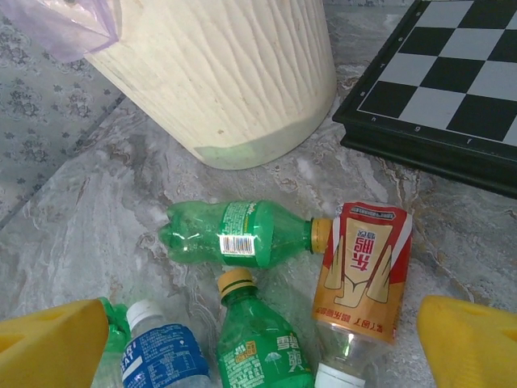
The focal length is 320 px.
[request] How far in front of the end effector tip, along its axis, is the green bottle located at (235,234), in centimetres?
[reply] 15.7 centimetres
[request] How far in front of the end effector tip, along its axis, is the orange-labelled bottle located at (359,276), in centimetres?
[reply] 9.4 centimetres
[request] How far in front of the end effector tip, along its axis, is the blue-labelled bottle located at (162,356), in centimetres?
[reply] 9.2 centimetres
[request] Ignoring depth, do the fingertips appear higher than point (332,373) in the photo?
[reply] yes
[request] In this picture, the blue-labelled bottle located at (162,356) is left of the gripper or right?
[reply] left
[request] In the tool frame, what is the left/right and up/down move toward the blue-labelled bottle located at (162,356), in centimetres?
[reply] 7.3 centimetres to the left, 13.8 centimetres down
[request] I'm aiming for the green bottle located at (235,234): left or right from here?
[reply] left
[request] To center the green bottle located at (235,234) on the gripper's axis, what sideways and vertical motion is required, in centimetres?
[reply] 2.1 centimetres to the left, 7.3 centimetres down
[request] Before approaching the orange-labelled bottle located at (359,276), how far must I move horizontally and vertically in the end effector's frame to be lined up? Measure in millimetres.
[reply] 65 millimetres to the right, 65 millimetres down
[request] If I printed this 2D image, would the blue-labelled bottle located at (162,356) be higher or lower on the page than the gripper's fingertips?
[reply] lower
